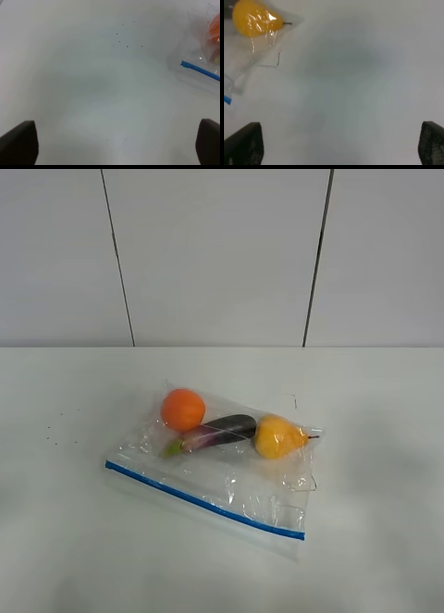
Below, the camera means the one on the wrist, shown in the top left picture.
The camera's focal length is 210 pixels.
The point at [23, 37] lies at roughly 385 mm from the camera.
Comparing how far the point at [138, 91] and the point at [100, 22] are from the camera, the farther is the point at [100, 22].
Of the point at [49, 36] and the point at [91, 109], the one nearer the lens is the point at [91, 109].
